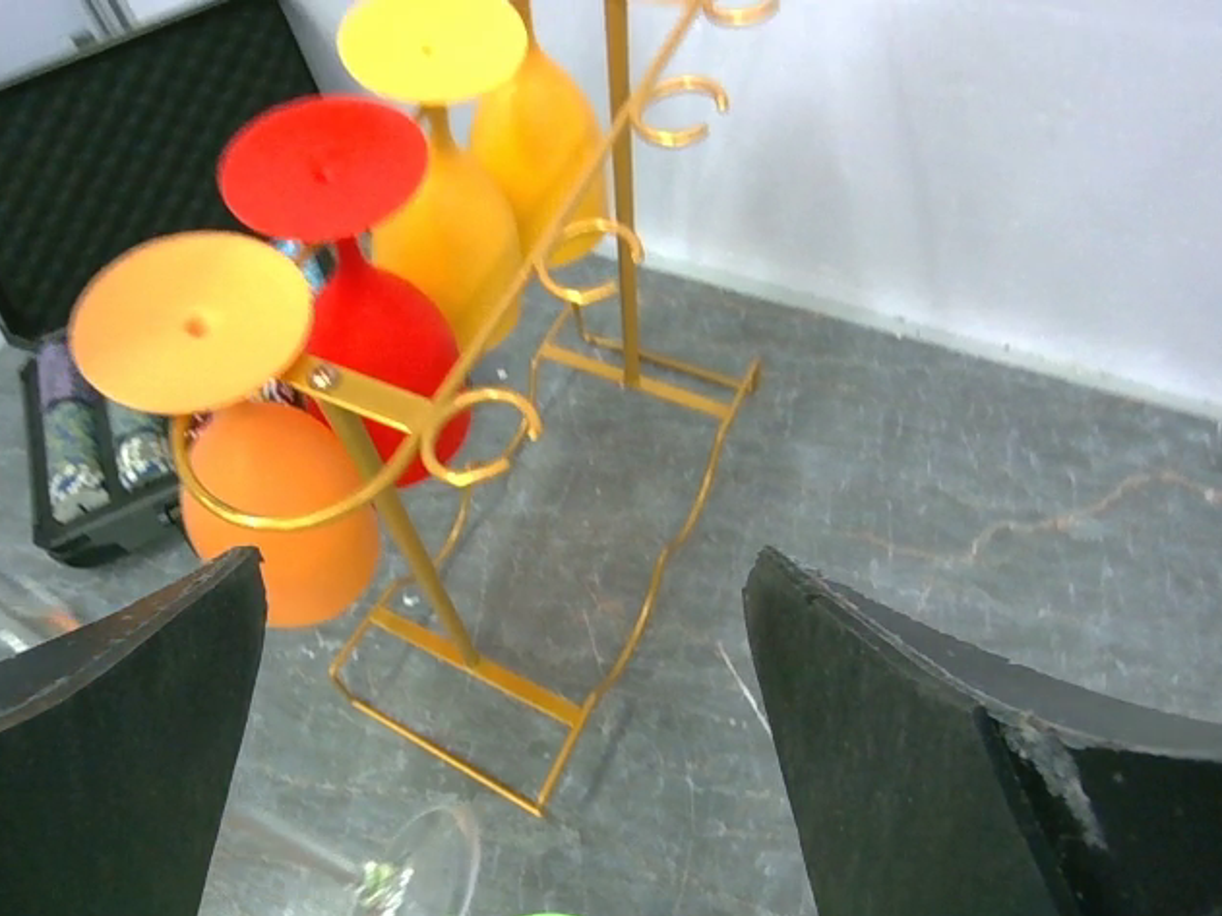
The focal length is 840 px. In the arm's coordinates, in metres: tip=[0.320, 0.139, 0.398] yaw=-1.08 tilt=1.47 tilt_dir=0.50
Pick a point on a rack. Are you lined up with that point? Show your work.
Rack: at (622, 235)
Spot straight below the gripper: (611, 874)
Error right in the image ≈ 0.035 m
Error up in the image ≈ 0.302 m
Image right, in the arm's axes = (cos(yaw), sin(yaw)) = (cos(-1.08), sin(-1.08)) = (0.471, -0.882)
Image up, in the arm's axes = (-sin(yaw), cos(yaw)) = (0.882, 0.471)
Move = error right × image right + error up × image up = 0.035 × (0.471, -0.882) + 0.302 × (0.882, 0.471) = (0.283, 0.111) m
Target = tip + move = (0.320, 0.139) + (0.283, 0.111) = (0.603, 0.250) m
Length of the move = √(0.283² + 0.111²) = 0.304 m
Lined up (within 0.02 m)? 0.304 ≥ 0.02, so no
